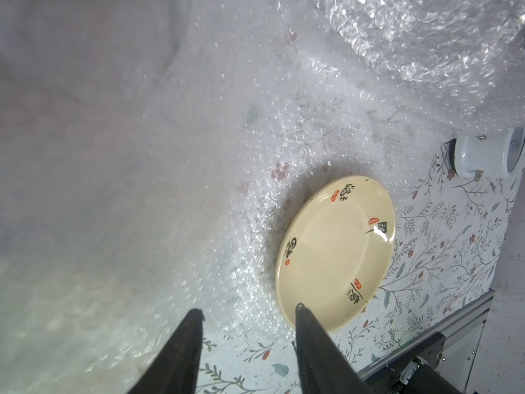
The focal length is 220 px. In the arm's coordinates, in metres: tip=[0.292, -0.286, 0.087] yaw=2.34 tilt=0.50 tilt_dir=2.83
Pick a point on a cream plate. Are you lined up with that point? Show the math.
Cream plate: pixel (338, 242)
Going straight down, the gripper lands at: (210, 245)
Error right in the picture ≈ 0.128 m
Error up in the picture ≈ -0.024 m
Picture right, in the arm's axes = (cos(yaw), sin(yaw)) = (cos(2.34), sin(2.34)) = (-0.696, 0.718)
Picture up, in the arm's axes = (-sin(yaw), cos(yaw)) = (-0.718, -0.696)
Move = error right × picture right + error up × picture up = 0.128 × (-0.696, 0.718) + (-0.024) × (-0.718, -0.696) = (-0.072, 0.109) m
New position = tip + move = (0.292, -0.286) + (-0.072, 0.109) = (0.220, -0.177) m
Length of the move = √((-0.072)² + 0.109²) = 0.131 m
Lined up (within 0.02 m)? 0.131 ≥ 0.02, so no
